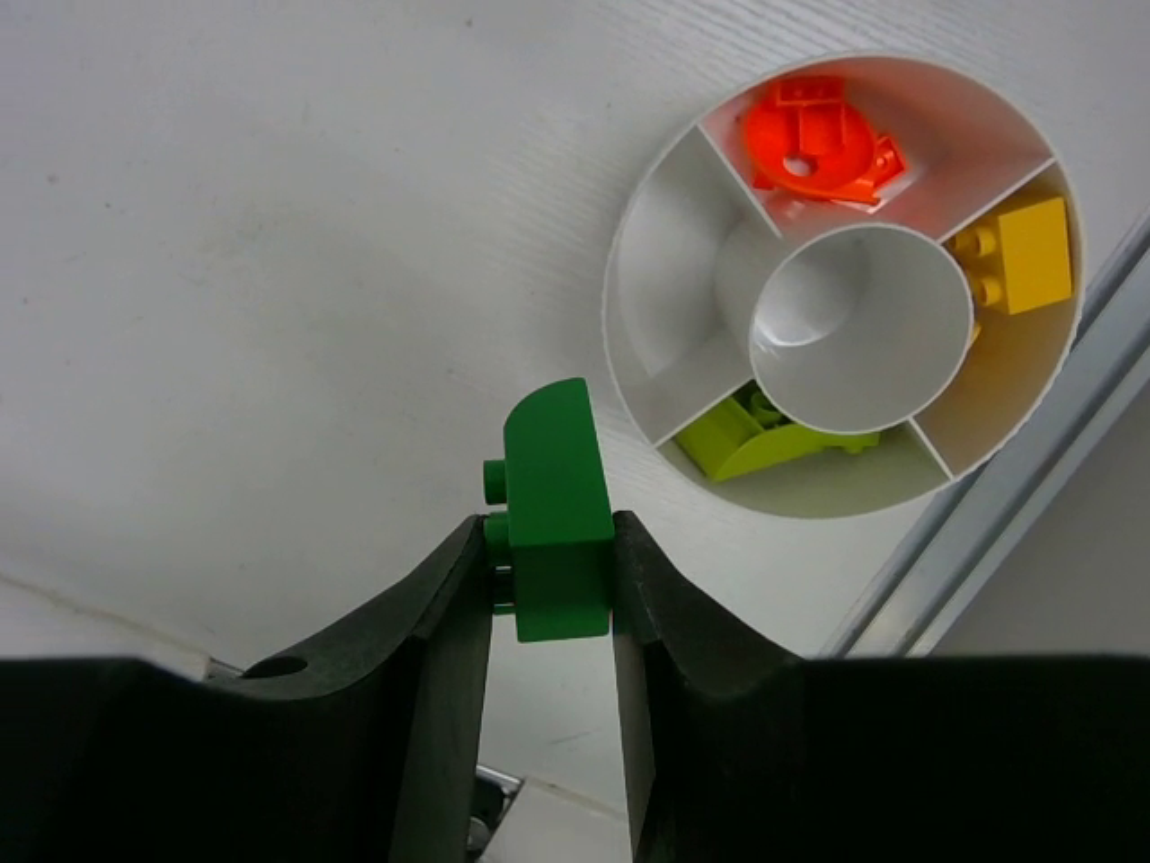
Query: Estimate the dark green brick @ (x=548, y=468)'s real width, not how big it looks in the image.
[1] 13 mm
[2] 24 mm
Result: [2] 24 mm
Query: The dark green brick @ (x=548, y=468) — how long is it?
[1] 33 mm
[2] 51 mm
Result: [2] 51 mm
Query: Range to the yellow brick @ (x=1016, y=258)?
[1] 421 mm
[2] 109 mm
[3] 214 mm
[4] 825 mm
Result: [3] 214 mm
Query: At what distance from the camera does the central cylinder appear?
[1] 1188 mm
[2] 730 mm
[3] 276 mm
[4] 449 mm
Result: [3] 276 mm
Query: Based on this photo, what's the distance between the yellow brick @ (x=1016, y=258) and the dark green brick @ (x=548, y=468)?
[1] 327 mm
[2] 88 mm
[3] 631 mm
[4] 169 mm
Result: [4] 169 mm
